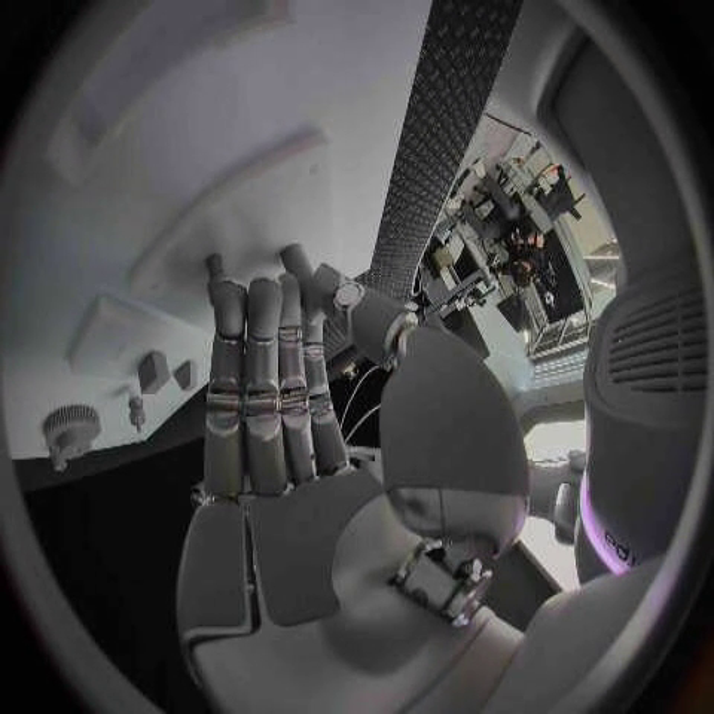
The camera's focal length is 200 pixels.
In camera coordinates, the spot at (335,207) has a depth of 119 millimeters.
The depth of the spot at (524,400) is 2680 millimeters.
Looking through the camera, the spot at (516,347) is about 2693 millimeters away.
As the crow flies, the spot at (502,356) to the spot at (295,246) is 3712 millimeters.
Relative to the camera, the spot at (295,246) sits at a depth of 119 millimeters.
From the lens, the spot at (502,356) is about 2801 millimeters away.
